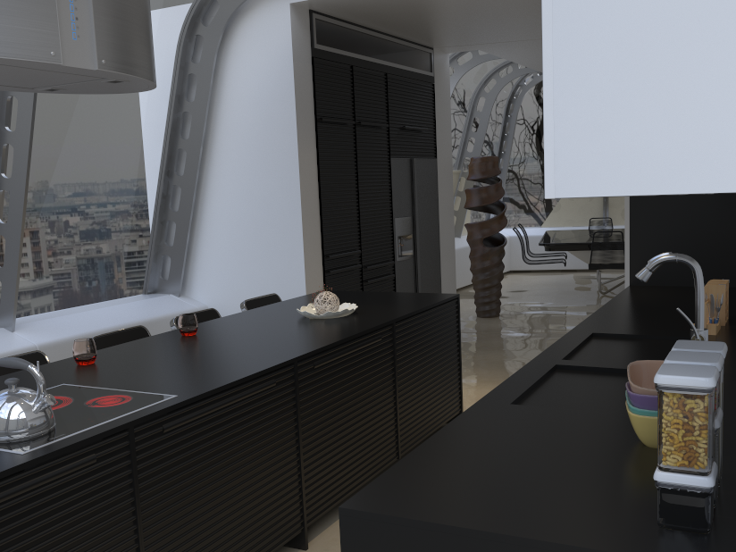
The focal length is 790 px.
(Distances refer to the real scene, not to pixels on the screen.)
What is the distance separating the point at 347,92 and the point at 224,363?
379cm

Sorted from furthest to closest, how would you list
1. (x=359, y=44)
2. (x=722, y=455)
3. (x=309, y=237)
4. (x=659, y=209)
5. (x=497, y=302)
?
(x=497, y=302)
(x=359, y=44)
(x=309, y=237)
(x=659, y=209)
(x=722, y=455)

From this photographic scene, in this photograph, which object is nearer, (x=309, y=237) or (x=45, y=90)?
(x=45, y=90)

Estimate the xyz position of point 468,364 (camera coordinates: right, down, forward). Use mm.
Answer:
(862, 762, 6758)

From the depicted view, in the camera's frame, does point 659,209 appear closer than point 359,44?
Yes

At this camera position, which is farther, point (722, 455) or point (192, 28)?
point (192, 28)

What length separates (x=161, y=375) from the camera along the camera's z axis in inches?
122

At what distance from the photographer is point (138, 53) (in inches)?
104

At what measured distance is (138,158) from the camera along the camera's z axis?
6171 millimetres

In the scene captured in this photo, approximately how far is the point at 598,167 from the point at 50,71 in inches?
69.5

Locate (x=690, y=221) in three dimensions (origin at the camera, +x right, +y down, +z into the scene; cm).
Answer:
(197, -34, 481)

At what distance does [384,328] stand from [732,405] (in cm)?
201

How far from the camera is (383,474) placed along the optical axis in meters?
1.93

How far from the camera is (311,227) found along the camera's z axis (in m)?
6.13

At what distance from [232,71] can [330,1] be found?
0.94m

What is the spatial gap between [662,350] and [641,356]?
0.15 m

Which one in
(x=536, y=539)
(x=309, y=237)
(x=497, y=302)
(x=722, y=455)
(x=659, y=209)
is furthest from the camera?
(x=497, y=302)

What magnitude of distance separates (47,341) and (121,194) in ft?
4.62

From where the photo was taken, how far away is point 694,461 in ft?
4.95

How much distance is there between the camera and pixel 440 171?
27.0ft

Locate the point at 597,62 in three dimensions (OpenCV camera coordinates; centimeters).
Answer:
(40, -37, 138)

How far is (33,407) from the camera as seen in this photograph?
2404mm

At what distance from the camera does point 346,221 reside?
6.58 meters
